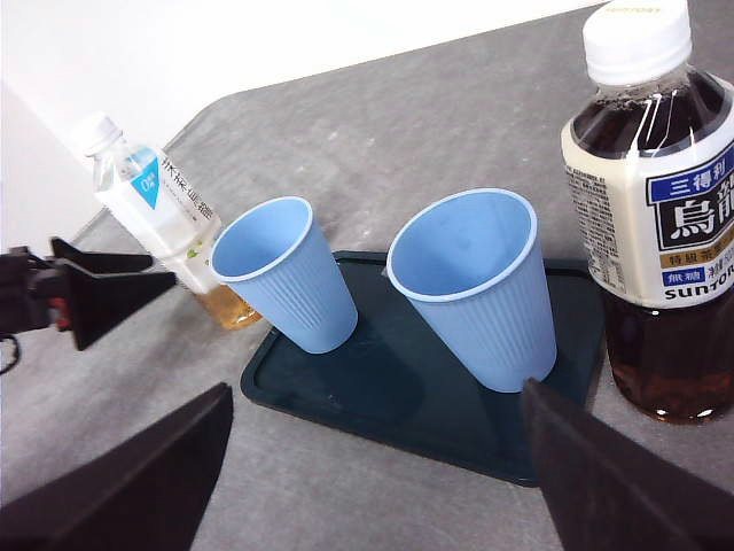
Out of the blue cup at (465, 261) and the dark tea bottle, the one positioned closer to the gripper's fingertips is the dark tea bottle.
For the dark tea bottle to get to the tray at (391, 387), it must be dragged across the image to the left.
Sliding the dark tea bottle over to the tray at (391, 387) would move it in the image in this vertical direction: down.
